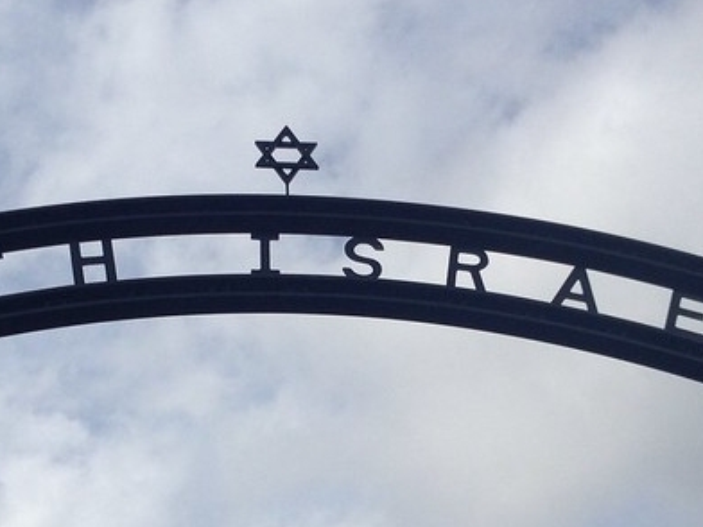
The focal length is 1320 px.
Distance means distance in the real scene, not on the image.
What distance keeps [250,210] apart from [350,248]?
943 mm

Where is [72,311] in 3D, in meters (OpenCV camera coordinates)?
(-2.36, 0.40, 11.03)

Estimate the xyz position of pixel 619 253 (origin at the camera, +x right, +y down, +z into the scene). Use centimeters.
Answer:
(227, -8, 1134)

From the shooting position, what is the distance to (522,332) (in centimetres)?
1137

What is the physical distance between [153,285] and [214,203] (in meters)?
0.88

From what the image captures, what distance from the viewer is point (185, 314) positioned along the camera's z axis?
37.1ft

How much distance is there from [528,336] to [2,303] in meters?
4.47

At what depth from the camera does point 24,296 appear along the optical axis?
36.0 feet

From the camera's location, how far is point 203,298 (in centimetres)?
1118

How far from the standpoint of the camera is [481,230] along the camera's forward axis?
1132 centimetres

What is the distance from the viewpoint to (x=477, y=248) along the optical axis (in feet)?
37.3

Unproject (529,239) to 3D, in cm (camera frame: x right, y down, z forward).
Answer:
(151, -21, 1129)

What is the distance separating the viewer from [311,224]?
1126 cm

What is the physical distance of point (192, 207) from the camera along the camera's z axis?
11.1m

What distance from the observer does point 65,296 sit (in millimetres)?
11012

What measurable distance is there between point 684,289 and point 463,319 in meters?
1.89

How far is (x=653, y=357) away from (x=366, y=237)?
264 cm

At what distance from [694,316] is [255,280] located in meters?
3.77
